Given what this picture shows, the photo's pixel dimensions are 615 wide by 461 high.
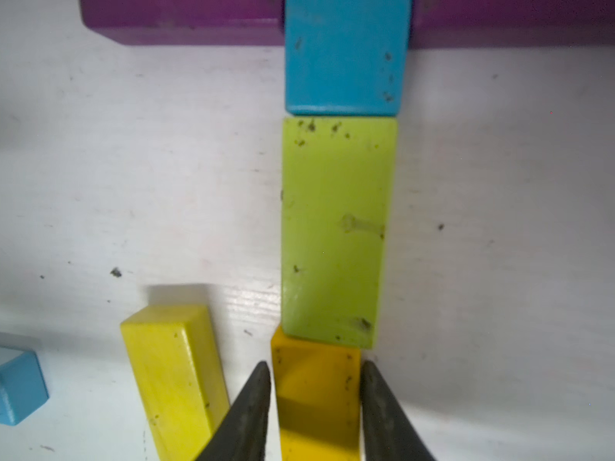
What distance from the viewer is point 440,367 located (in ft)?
0.299

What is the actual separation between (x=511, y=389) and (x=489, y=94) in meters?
0.090

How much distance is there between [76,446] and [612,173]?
25.2cm

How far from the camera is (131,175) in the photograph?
94mm

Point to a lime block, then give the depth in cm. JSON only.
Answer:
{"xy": [335, 231], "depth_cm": 7.1}

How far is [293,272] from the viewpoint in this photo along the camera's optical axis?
0.076 meters

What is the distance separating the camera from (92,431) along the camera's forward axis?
0.446ft

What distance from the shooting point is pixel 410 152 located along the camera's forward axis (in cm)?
7.7

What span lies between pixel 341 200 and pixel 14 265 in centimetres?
14.9

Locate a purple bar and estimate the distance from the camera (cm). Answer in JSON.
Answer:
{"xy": [179, 20], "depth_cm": 6.9}

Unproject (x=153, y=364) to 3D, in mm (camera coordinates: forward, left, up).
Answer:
(99, 59, -47)

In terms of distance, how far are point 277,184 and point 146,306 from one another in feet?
0.250

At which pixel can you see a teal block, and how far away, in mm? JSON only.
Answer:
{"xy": [342, 60], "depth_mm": 62}

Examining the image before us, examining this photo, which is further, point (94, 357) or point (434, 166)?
point (94, 357)

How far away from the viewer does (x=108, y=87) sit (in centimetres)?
8.8

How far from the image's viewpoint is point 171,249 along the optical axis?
0.100m

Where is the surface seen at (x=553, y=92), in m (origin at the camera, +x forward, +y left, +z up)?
(0.067, -0.065, 0.034)

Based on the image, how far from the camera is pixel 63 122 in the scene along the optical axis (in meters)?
0.094

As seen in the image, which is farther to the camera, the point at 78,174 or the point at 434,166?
the point at 78,174

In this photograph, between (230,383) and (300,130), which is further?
(230,383)

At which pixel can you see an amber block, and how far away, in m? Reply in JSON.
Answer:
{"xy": [317, 407], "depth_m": 0.086}
